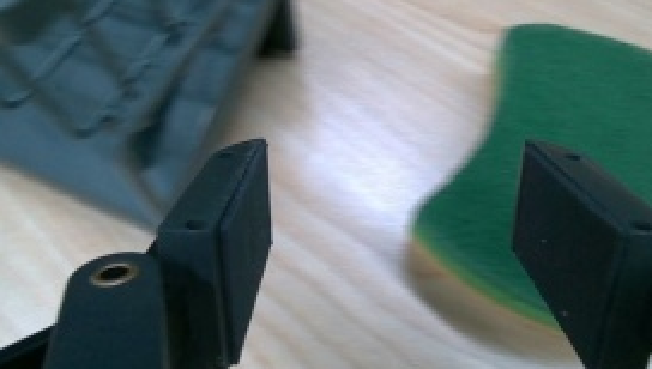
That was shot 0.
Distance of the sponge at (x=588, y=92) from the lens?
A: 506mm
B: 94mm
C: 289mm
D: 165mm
D
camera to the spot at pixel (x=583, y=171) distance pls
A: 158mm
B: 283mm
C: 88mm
C
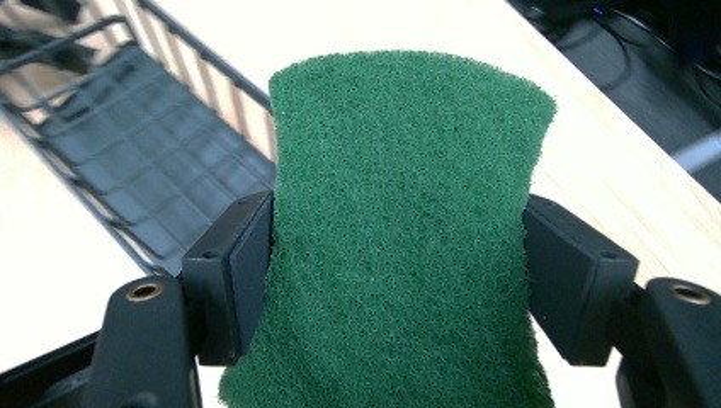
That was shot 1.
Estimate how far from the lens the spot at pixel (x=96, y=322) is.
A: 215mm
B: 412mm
A
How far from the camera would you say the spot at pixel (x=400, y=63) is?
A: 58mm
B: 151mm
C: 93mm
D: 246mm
C
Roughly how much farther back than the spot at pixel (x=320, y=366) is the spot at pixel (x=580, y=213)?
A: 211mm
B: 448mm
A
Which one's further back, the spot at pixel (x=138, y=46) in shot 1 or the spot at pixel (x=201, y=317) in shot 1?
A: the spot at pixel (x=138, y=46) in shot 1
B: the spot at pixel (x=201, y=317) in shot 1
A
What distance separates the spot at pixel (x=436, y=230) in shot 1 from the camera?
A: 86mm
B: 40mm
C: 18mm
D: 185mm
A
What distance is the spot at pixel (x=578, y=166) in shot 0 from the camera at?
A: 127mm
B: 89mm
B
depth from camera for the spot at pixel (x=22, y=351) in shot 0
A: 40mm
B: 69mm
B
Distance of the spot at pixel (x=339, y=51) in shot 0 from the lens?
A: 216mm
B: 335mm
A
